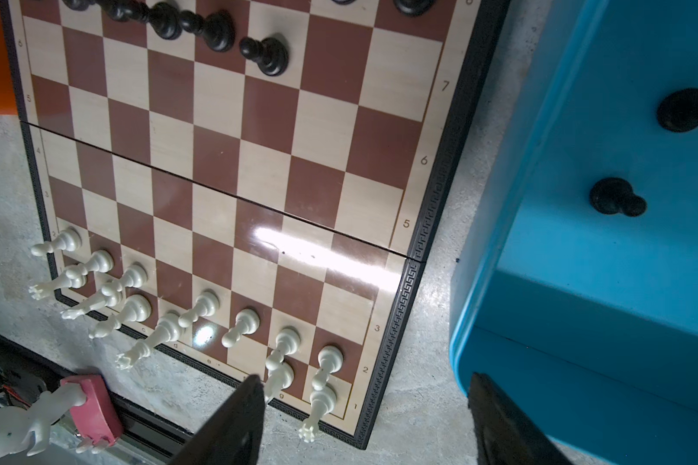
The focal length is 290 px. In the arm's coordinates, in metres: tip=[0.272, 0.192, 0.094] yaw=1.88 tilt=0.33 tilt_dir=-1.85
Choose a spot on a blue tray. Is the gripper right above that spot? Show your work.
Blue tray: at (612, 283)
Spot straight below the gripper: (397, 285)
Error right in the image ≈ 0.103 m
Error up in the image ≈ 0.008 m
Image right, in the arm's axes = (cos(yaw), sin(yaw)) = (cos(1.88), sin(1.88)) = (-0.304, 0.953)
Image up, in the arm's axes = (-sin(yaw), cos(yaw)) = (-0.953, -0.304)
Move = error right × image right + error up × image up = 0.103 × (-0.304, 0.953) + 0.008 × (-0.953, -0.304) = (-0.039, 0.096) m
Target = tip + move = (0.272, 0.192) + (-0.039, 0.096) = (0.233, 0.288) m
Length of the move = √((-0.039)² + 0.096²) = 0.104 m
Lined up (within 0.02 m)? 0.104 ≥ 0.02, so no
